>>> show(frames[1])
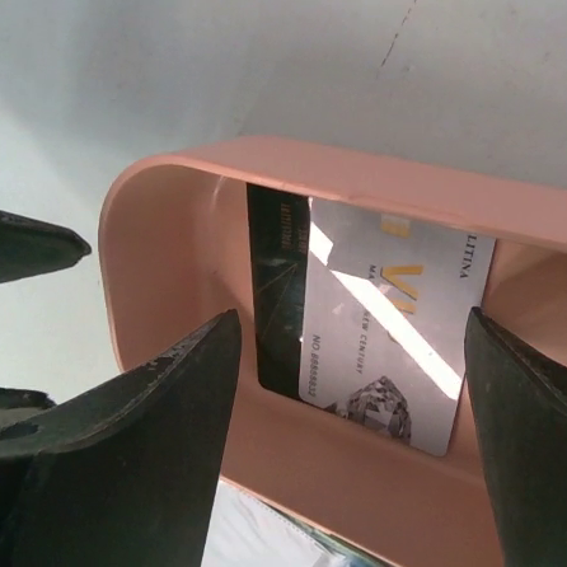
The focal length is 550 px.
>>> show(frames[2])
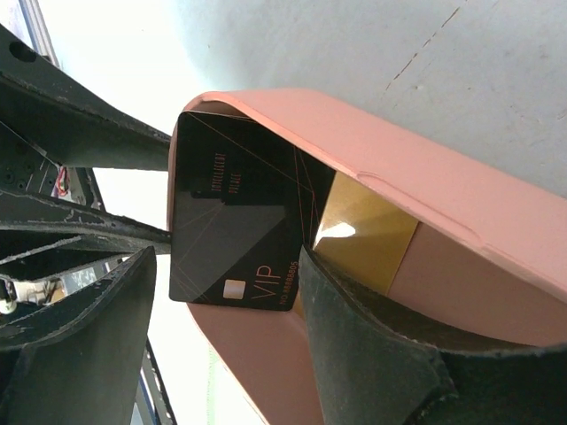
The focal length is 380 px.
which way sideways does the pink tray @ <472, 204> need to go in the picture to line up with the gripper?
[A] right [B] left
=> [B]
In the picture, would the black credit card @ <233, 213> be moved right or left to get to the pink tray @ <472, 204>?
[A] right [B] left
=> [A]
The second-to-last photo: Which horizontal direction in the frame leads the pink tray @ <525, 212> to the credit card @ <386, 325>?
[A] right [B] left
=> [B]
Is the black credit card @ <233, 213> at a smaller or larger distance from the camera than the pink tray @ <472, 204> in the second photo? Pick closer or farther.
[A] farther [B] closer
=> [A]
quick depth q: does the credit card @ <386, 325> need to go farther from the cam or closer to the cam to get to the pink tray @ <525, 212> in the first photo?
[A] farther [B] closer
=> [B]
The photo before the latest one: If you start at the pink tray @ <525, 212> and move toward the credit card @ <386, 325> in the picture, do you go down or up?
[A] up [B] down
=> [B]
